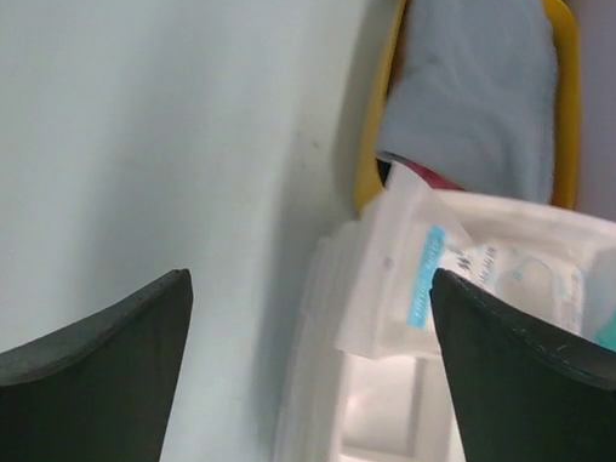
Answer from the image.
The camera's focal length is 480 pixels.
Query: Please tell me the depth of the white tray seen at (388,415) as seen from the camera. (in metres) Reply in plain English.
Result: The depth of the white tray seen at (388,415) is 0.301 metres.
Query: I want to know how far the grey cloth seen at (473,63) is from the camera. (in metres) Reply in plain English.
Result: The grey cloth seen at (473,63) is at a depth of 0.456 metres.
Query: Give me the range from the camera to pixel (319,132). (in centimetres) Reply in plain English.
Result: Pixel (319,132) has a depth from the camera of 55.4 centimetres.
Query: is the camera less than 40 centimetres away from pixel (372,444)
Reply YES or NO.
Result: YES
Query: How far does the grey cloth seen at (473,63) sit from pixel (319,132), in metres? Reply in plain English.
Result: distance from pixel (319,132) to the grey cloth seen at (473,63) is roughly 0.184 metres
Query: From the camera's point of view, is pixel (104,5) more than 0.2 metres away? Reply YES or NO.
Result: YES
